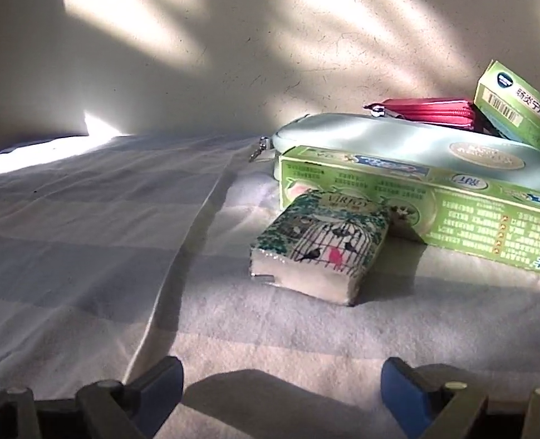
The actual distance between pixel (202, 52) and pixel (111, 84) is close to 12.4 cm.
The actual distance between pixel (293, 335) and pixel (222, 60) is close to 33.1 cm.
The actual distance between pixel (104, 409) and pixel (291, 228) is close to 14.7 cm.
In camera coordinates, pixel (202, 52) has a depth of 41.7 cm.
